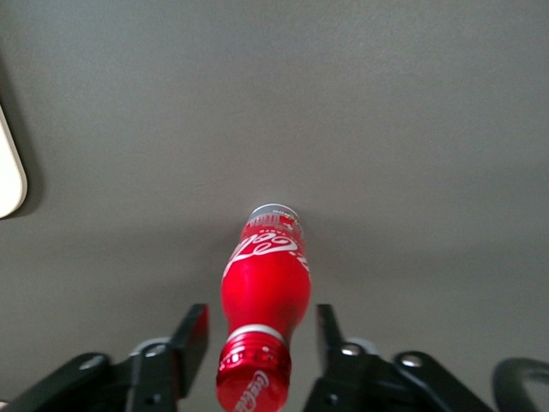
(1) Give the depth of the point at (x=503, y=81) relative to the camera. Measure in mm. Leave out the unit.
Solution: 264
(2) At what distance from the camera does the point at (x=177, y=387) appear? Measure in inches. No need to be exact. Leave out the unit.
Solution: 4
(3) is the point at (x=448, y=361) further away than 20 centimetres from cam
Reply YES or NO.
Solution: YES
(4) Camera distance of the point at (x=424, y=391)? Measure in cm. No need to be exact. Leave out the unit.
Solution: 9
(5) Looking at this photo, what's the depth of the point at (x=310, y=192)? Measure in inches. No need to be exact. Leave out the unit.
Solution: 11
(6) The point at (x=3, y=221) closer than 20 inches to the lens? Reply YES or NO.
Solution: YES
